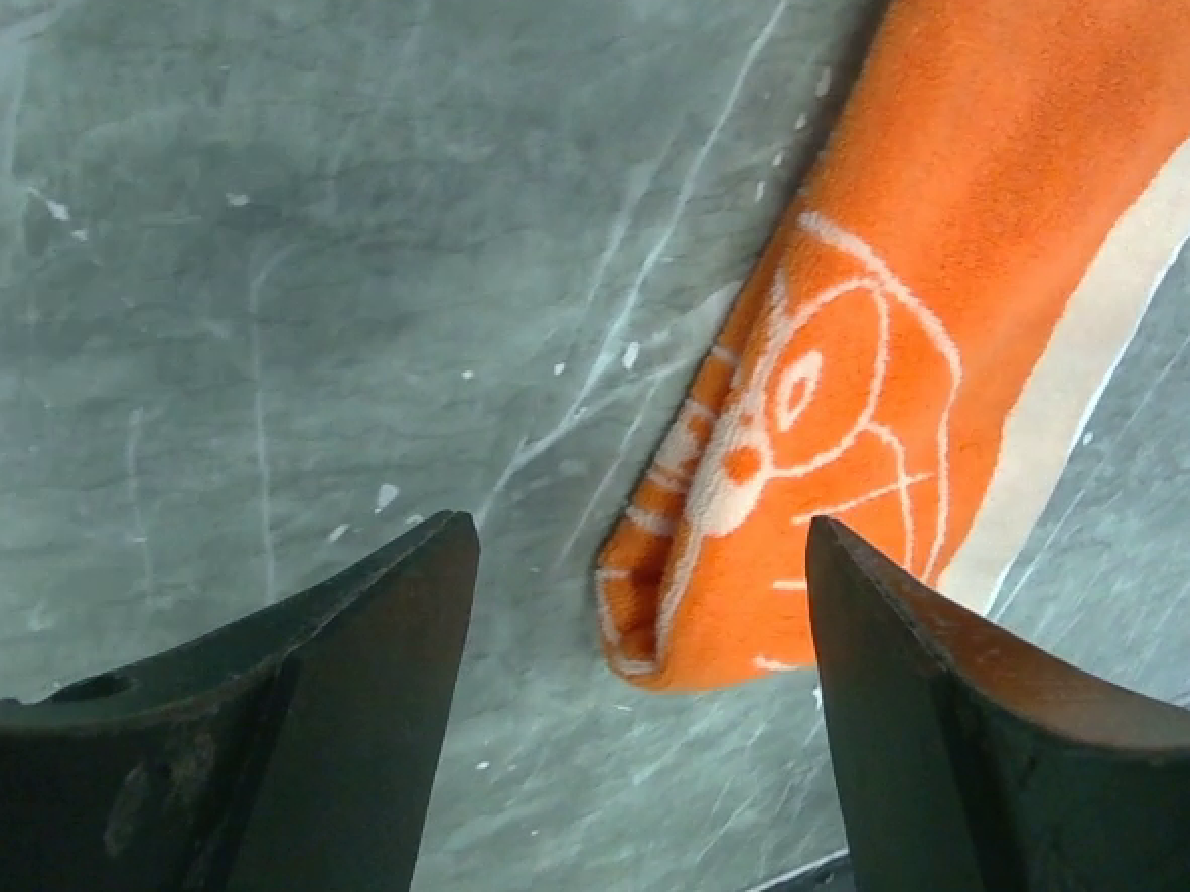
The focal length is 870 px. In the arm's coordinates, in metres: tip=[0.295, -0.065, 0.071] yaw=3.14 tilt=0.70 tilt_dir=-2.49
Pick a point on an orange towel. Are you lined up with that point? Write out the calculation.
Orange towel: pixel (1076, 69)
Going straight down, the gripper lands at: (486, 387)
Gap right in the picture ≈ 0.158 m
Gap up in the picture ≈ 0.063 m
Picture right, in the arm's axes = (cos(yaw), sin(yaw)) = (cos(3.14), sin(3.14)) = (-1.000, 0.002)
Picture up, in the arm's axes = (-sin(yaw), cos(yaw)) = (-0.002, -1.000)
Move = gap right * picture right + gap up * picture up = 0.158 * (-1.000, 0.002) + 0.063 * (-0.002, -1.000) = (-0.158, -0.063) m
Goal = tip + move = (0.295, -0.065) + (-0.158, -0.063) = (0.137, -0.128) m
Distance to move = sqrt((-0.158)^2 + (-0.063)^2) = 0.170 m
Lined up (within 0.02 m)? 0.170 >= 0.02, so no
